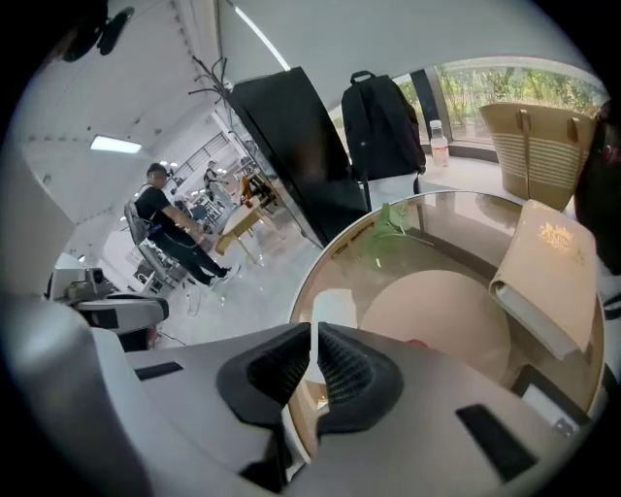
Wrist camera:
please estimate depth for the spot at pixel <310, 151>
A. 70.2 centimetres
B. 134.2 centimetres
A. 70.2 centimetres
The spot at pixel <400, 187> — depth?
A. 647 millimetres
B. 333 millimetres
A. 647 millimetres
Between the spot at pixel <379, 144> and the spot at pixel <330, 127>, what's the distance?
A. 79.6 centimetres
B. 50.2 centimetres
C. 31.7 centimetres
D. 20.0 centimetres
C. 31.7 centimetres
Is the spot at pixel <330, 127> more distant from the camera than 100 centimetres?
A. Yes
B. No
B. No
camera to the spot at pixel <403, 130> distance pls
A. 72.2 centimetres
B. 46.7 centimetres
B. 46.7 centimetres
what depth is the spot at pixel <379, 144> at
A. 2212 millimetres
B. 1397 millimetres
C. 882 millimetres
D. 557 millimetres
D. 557 millimetres
